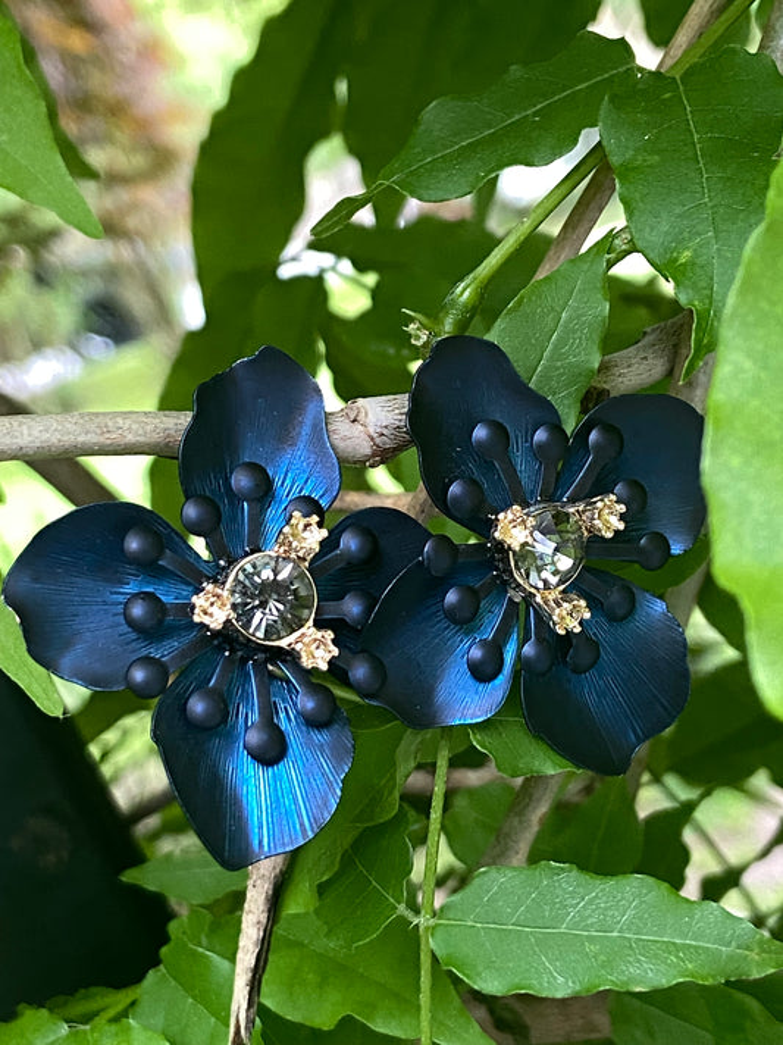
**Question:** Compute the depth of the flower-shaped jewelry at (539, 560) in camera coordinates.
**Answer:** I'd estimate 17.0 centimeters.

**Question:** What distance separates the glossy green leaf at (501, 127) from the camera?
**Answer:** Roughly 18.4 centimeters.

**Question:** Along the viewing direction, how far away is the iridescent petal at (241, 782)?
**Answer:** Somewhere near 16.9 centimeters.

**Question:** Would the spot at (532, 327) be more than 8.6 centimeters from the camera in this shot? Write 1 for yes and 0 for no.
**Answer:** 1

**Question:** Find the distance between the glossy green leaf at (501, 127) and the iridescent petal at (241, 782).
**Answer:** I'd say 7.4 centimeters.

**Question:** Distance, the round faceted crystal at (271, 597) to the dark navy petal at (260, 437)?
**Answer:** 1.6 centimeters

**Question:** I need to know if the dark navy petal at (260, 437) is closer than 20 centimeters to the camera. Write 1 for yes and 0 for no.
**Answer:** 1

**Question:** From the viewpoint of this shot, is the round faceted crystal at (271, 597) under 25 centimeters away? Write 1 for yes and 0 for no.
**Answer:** 1

